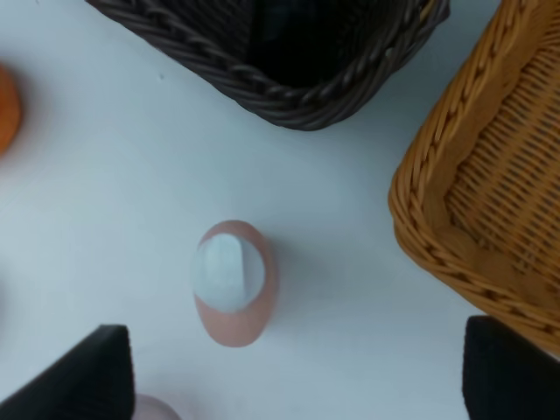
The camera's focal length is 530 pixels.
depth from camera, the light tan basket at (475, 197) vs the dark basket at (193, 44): farther
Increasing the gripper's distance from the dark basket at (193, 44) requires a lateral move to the right.
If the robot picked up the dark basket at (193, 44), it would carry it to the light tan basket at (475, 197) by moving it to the right in the frame.
